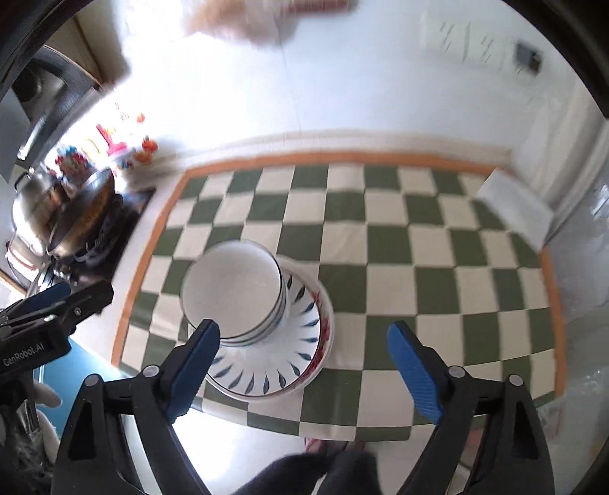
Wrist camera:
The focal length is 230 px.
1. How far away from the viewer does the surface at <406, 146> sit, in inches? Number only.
17.9
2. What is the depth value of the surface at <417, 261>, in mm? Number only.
334
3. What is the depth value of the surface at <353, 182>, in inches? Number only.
17.2
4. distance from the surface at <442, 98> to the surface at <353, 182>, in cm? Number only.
27.5
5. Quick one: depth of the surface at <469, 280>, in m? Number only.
0.300
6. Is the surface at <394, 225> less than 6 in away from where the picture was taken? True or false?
False.
